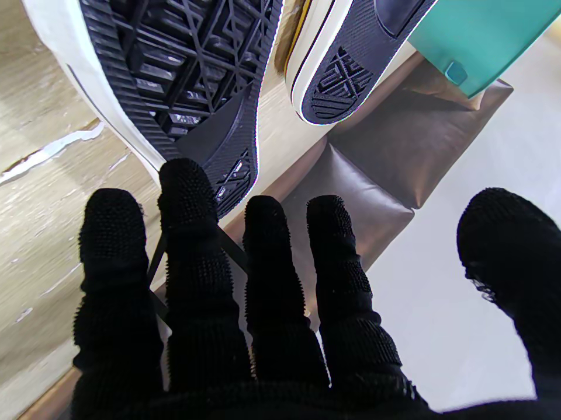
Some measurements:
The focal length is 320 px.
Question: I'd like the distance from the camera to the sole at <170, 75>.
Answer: Around 104 mm.

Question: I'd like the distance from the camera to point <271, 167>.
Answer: Around 477 mm.

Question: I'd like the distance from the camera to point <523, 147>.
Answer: Around 624 mm.

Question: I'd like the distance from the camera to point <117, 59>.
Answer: Around 87 mm.

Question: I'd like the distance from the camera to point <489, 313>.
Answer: Around 521 mm.

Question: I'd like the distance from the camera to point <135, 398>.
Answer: Around 70 mm.

